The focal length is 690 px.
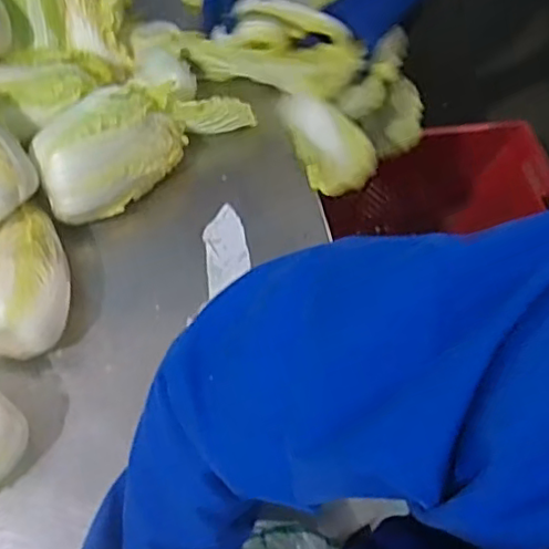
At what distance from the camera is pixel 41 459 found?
684 mm

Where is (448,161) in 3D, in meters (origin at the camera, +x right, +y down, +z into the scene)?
(0.370, -0.242, 1.466)

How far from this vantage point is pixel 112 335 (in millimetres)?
722

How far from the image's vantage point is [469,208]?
147.7 cm

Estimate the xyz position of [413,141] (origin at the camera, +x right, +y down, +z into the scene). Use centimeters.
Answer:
(20.3, -19.6, 100.9)

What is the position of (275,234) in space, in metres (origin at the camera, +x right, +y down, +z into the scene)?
(0.000, -0.046, 0.774)

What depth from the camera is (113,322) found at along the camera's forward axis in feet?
2.39

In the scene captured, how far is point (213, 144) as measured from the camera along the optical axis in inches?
32.10

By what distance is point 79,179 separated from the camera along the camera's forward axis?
701 mm

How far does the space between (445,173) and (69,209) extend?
971 mm

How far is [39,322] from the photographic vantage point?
0.65m

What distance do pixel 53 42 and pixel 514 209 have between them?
97.7 cm

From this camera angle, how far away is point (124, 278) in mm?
750

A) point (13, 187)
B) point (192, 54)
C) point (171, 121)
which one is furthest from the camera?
point (192, 54)

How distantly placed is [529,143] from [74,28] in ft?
3.09

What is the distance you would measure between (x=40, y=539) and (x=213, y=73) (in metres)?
0.55

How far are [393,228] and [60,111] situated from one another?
0.98 meters

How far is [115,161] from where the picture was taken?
0.71m

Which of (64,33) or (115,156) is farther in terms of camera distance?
(64,33)

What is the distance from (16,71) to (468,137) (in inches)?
38.68

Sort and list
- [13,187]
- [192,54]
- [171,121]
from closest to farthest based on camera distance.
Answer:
[13,187] < [171,121] < [192,54]

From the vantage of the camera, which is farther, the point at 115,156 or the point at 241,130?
the point at 241,130

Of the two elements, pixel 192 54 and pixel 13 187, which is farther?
pixel 192 54
